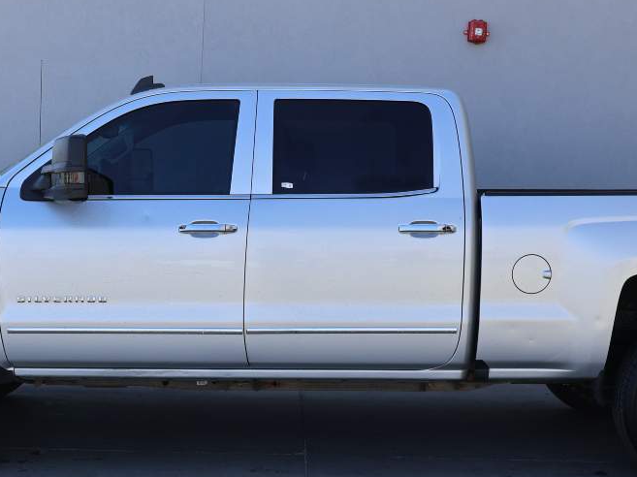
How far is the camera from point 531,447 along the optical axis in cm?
750

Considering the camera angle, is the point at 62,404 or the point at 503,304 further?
the point at 62,404

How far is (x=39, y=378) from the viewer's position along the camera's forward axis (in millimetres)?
6553

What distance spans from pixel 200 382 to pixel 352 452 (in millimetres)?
1222

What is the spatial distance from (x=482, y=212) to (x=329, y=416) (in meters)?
2.46

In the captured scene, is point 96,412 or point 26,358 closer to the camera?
point 26,358

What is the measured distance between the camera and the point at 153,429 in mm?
7785

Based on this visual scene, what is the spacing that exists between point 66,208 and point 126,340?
0.75 meters

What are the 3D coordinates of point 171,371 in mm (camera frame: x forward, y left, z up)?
(6470, 772, -698)

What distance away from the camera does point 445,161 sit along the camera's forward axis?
652 centimetres

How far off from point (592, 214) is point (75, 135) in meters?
2.69

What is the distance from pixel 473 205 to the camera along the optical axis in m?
6.43

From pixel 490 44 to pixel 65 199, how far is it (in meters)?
4.55

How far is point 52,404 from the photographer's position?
858 cm

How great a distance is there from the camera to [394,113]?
666cm

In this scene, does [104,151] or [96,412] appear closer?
[104,151]

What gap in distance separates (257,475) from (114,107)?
6.93ft

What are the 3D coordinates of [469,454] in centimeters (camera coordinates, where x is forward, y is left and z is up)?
(726, -89, -127)

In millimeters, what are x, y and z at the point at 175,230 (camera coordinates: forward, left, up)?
(6342, 736, 42)

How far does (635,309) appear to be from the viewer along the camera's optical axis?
6.71 meters

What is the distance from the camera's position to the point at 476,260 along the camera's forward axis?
20.9 feet
